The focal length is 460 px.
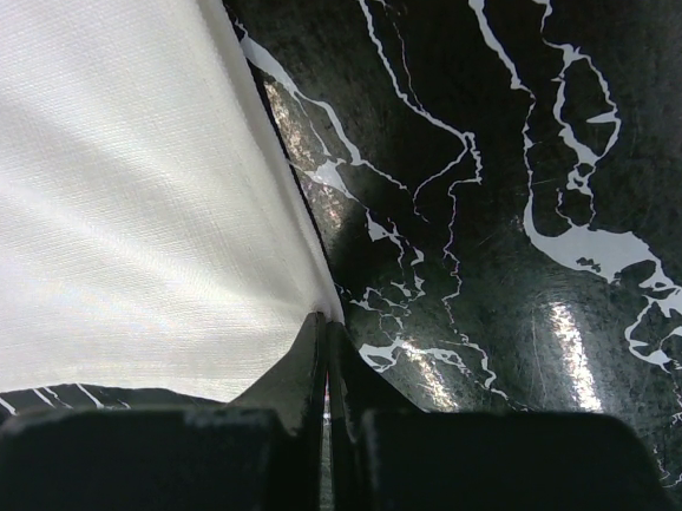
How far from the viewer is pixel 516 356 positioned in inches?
5.74

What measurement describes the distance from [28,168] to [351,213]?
10.0cm

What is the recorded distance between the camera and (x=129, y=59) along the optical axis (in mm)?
114

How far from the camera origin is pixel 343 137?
4.55 inches

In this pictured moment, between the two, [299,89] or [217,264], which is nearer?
[299,89]

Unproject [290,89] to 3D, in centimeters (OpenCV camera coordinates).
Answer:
(-1.2, -4.0, 11.1)

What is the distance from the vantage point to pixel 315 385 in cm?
9.3

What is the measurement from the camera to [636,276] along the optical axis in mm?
121

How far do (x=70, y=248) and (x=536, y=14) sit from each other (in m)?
0.152

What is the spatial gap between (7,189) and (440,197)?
0.135 m

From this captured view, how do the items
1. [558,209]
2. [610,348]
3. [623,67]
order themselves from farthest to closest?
[610,348] → [558,209] → [623,67]

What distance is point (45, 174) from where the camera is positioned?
13.9cm

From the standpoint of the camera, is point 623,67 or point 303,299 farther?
point 303,299

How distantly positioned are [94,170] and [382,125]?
3.37 inches

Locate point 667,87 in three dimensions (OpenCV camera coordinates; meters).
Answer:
(0.066, -0.034, 0.095)

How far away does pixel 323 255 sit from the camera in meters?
0.138

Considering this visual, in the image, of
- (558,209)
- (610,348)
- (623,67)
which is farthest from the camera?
(610,348)

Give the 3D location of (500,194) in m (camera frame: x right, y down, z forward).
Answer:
(0.040, -0.015, 0.116)

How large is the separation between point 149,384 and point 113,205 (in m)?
0.089

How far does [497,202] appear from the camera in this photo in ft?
0.384

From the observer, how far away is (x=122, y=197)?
13.8 cm

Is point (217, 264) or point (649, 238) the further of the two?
point (217, 264)

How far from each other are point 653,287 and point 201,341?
0.144 meters
